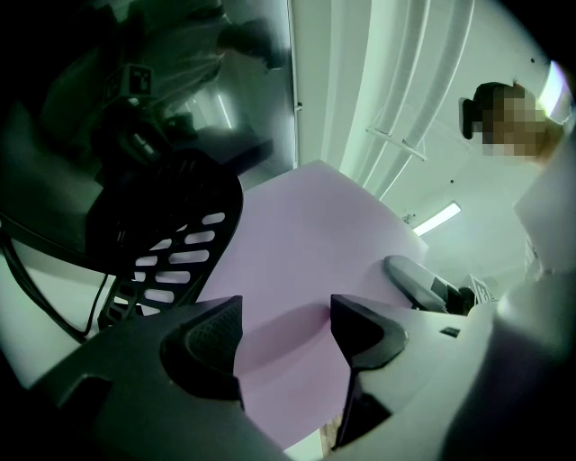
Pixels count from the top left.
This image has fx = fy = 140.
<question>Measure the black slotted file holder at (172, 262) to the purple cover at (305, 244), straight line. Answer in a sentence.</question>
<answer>My estimate is 12.0cm.</answer>
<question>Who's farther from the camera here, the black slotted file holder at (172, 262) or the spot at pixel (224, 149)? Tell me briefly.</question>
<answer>Looks like the spot at pixel (224, 149).</answer>
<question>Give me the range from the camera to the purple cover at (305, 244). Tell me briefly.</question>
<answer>11.7cm from the camera.</answer>
